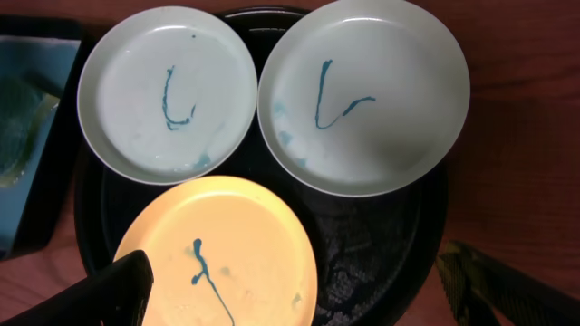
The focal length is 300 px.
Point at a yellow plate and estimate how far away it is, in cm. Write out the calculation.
Location: (218, 232)
Endpoints: (117, 251), (312, 251)
Apparent span = 312 - 117 = 195 px
Actual span ≈ 17.8 cm
Depth = focal length · actual span / apparent span = 300 · 17.8 / 195 = 27.4 cm
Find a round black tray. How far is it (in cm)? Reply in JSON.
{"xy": [375, 234], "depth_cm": 26.4}
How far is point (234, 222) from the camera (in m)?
0.28
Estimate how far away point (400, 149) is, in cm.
25.9
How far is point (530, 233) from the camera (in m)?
0.25
